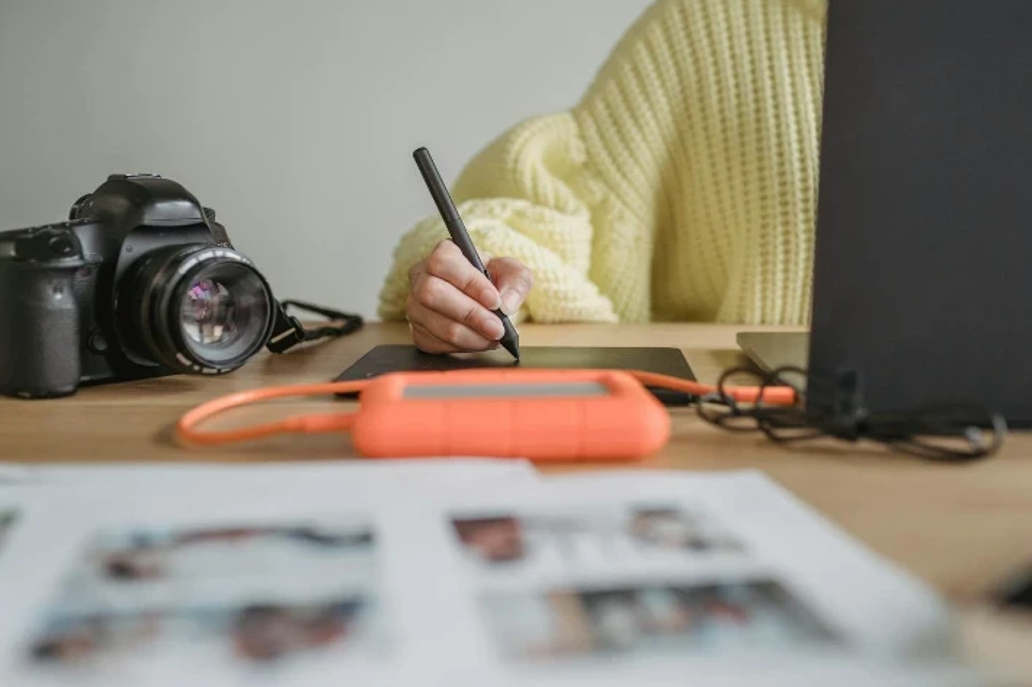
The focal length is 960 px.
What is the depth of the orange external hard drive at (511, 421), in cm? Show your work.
Opposite edges: (355, 415), (669, 417)
True size ≈ 13.2 cm
Size in the image = √((669 - 355)² + (417 - 415)²) = 314 px
Distance from the camera = focal length × true size / size in the image = 960 × 13.2 / 314 = 40.4 cm
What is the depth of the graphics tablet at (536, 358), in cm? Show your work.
Opposite edges: (364, 353), (694, 378)
True size ≈ 21.3 cm
Size in the image = √((694 - 364)² + (378 - 353)²) = 331 px
Distance from the camera = focal length × true size / size in the image = 960 × 21.3 / 331 = 61.8 cm
